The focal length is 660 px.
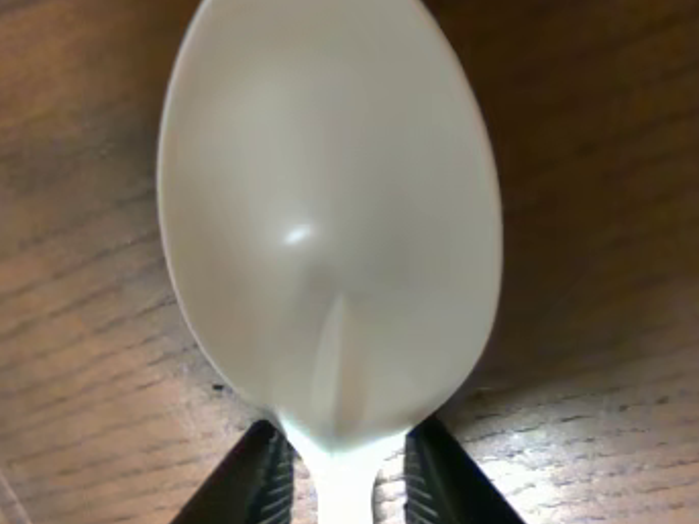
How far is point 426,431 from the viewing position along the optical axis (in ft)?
0.287

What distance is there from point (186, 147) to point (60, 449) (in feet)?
0.195

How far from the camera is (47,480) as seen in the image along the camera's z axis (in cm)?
11.0

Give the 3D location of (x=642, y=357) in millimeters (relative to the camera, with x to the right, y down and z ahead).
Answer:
(38, 12, 86)

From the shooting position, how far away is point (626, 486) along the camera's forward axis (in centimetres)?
9.6

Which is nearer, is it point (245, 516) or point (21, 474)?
point (245, 516)

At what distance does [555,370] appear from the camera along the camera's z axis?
0.089 meters

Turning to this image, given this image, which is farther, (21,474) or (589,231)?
(21,474)

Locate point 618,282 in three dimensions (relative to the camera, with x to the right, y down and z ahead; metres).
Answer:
(0.033, 0.002, 0.082)

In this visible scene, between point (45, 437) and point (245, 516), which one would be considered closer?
point (245, 516)

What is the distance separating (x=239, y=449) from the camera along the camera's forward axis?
8.2 centimetres

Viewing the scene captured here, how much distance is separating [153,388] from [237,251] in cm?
3.0

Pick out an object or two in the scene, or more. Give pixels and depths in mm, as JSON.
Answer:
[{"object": "white spoon", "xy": [327, 190], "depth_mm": 76}]

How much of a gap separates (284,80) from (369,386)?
40 mm

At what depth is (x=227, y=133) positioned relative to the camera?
7.5cm

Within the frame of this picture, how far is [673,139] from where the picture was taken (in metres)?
0.074

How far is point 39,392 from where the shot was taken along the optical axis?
10.2 cm

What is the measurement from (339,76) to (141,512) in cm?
8.1
